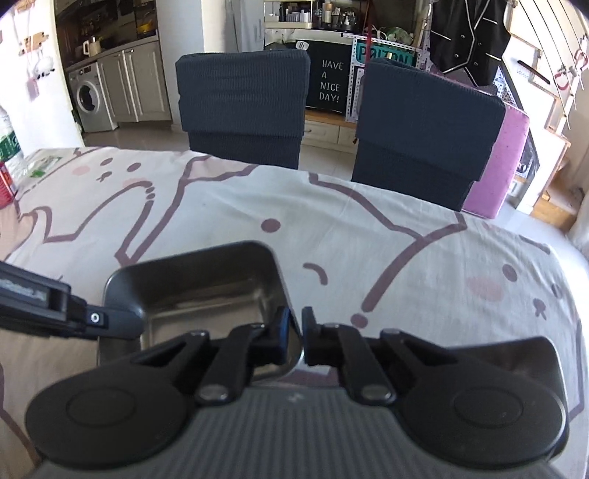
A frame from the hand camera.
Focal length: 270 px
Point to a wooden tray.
wooden tray not visible
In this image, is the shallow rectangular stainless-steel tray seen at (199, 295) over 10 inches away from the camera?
no
